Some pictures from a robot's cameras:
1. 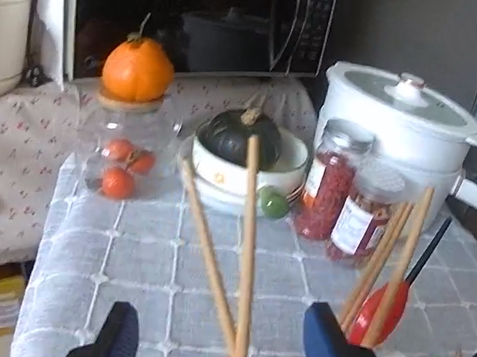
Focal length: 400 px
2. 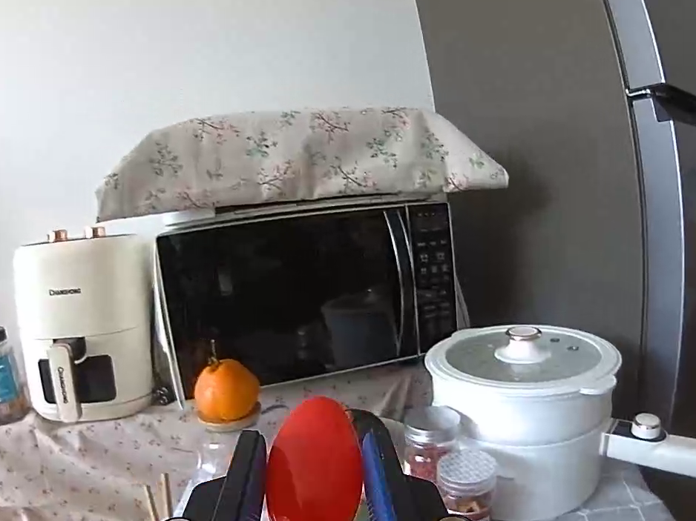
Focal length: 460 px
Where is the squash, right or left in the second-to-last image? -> Left.
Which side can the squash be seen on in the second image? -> Left.
